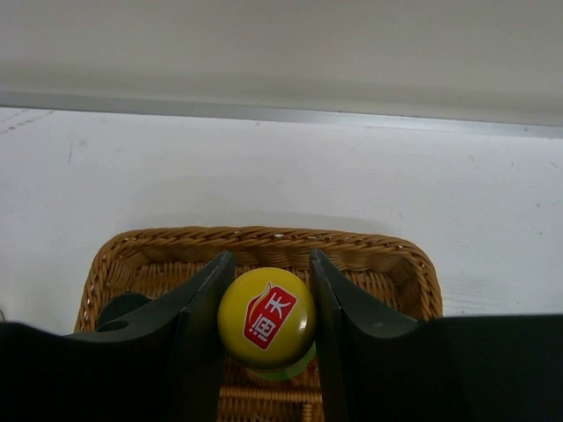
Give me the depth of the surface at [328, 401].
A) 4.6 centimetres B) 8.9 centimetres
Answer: B
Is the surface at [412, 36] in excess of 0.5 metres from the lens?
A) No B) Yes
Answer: A
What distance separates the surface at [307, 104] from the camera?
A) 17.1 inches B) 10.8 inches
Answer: A
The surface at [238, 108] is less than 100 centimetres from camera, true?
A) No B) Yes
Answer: B
